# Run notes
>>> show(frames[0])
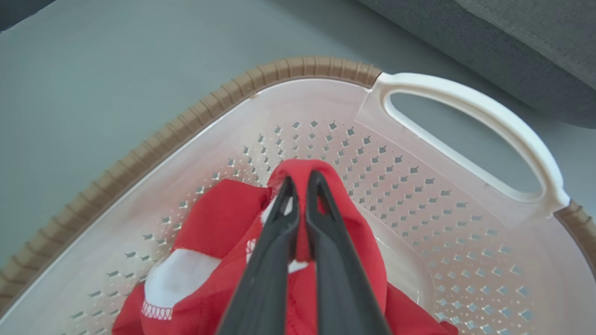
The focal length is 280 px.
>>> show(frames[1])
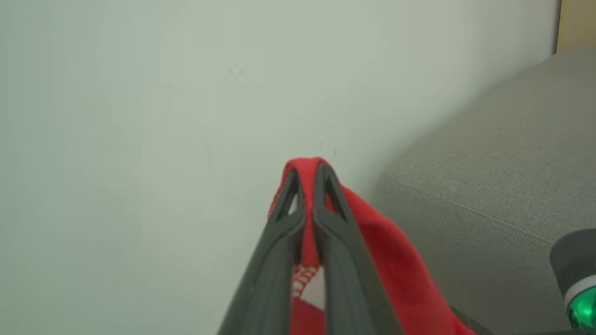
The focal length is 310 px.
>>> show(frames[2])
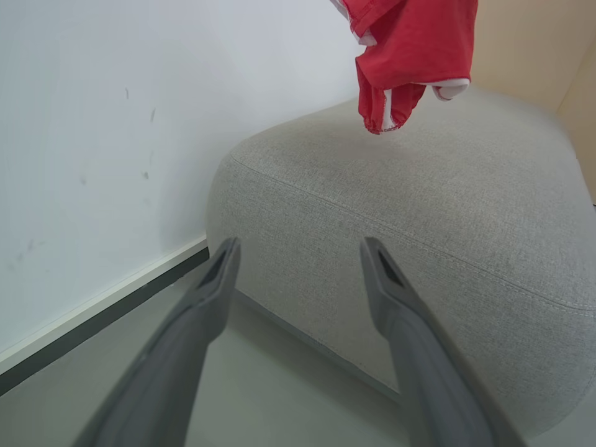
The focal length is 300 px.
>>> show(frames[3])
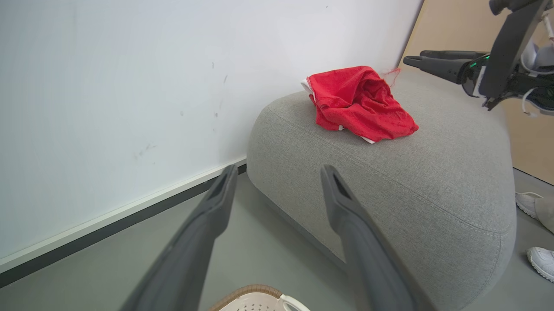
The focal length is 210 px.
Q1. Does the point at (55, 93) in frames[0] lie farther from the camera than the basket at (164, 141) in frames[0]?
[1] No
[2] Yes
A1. [2]

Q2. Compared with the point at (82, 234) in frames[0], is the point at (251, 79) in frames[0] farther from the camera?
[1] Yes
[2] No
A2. [1]

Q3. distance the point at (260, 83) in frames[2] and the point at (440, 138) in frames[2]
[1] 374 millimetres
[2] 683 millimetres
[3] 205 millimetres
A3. [1]

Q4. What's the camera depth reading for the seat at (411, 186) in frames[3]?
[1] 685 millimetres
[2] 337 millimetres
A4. [2]

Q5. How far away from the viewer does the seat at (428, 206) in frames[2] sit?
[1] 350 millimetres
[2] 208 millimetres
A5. [1]

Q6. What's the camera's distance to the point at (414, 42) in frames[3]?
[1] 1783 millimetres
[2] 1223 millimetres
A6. [2]

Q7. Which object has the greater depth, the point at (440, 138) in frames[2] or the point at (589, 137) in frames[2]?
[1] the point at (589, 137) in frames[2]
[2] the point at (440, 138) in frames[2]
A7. [1]

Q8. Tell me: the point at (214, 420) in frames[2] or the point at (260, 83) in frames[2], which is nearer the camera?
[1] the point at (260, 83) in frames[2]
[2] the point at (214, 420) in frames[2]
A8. [2]

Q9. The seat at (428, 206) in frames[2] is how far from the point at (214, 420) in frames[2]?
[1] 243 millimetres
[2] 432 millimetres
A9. [2]

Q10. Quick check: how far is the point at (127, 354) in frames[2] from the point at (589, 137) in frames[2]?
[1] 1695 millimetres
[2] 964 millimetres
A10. [1]

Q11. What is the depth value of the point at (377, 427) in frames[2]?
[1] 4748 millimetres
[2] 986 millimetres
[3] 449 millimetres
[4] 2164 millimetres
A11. [3]

